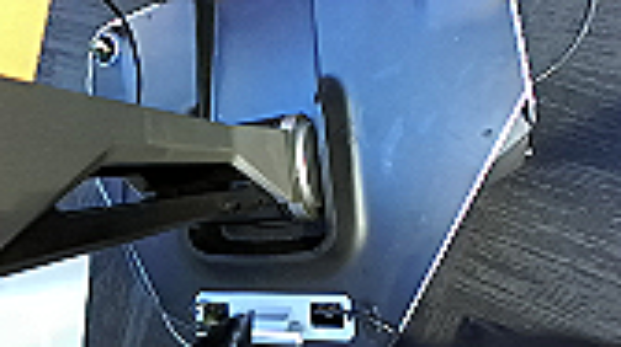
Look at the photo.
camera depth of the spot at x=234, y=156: 27.7 cm
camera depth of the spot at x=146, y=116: 19.5 cm
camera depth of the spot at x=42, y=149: 14.2 cm
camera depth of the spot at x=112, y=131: 17.4 cm
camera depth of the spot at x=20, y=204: 13.2 cm
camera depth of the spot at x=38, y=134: 14.1 cm
